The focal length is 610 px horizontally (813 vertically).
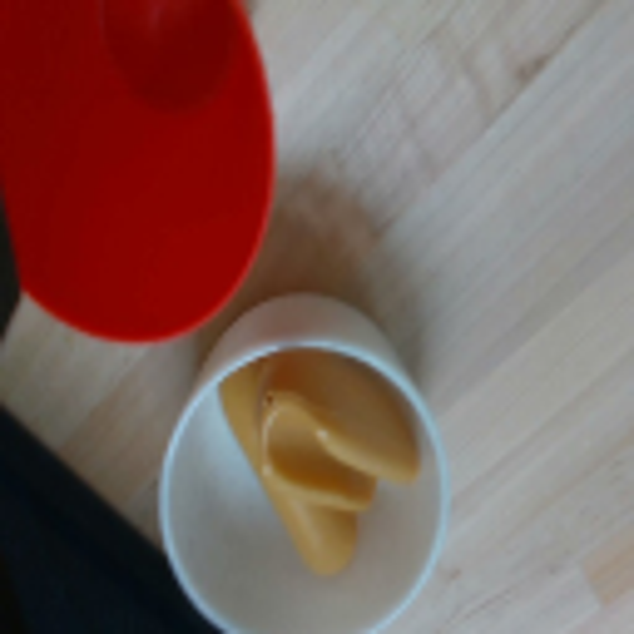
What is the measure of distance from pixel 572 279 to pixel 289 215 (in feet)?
0.387

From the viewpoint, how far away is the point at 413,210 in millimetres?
241

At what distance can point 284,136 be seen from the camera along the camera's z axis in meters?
0.228

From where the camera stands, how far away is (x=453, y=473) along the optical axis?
0.293 m

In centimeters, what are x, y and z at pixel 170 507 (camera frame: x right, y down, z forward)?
(-5.4, 5.3, 22.8)

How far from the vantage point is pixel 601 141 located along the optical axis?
0.231 m

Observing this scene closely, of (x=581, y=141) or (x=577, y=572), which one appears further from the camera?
(x=577, y=572)

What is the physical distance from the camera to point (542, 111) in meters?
0.226

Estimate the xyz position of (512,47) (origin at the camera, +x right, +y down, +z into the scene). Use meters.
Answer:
(0.068, -0.070, 0.216)

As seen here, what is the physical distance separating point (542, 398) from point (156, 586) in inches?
7.37

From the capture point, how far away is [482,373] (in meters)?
0.271

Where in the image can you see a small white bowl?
[304,473]

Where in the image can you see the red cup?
(136, 160)

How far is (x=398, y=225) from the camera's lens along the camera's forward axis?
9.59 inches

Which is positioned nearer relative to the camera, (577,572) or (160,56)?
(160,56)

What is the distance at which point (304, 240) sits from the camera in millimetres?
245

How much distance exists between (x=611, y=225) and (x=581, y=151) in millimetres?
29

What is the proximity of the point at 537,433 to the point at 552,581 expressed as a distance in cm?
7.8
